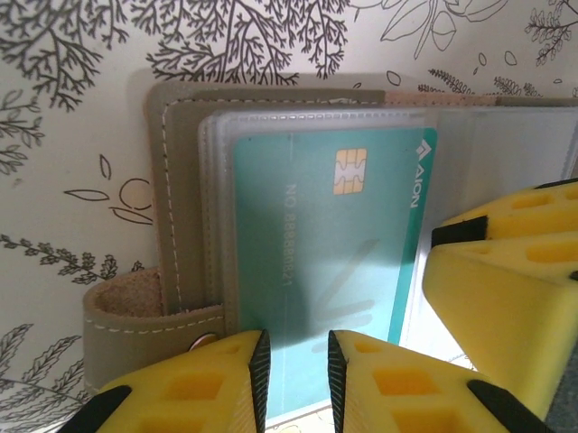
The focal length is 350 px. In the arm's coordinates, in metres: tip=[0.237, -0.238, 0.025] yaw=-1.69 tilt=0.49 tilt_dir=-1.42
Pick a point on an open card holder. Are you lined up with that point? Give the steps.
Open card holder: pixel (185, 234)
Where the gripper would land: (293, 338)
Offset right in the image ~ -0.023 m
Offset up in the image ~ 0.033 m
Image right, in the arm's axes = (cos(yaw), sin(yaw)) = (cos(-1.69), sin(-1.69)) = (-0.119, -0.993)
Image up, in the arm's axes = (-sin(yaw), cos(yaw)) = (0.993, -0.119)
Move = offset right * image right + offset up * image up = -0.023 * (-0.119, -0.993) + 0.033 * (0.993, -0.119) = (0.036, 0.019) m
New position = tip + move = (0.237, -0.238) + (0.036, 0.019) = (0.273, -0.219) m
Length of the move = sqrt(0.036**2 + 0.019**2) = 0.041 m
Lined up (within 0.02 m)? 0.041 >= 0.02, so no
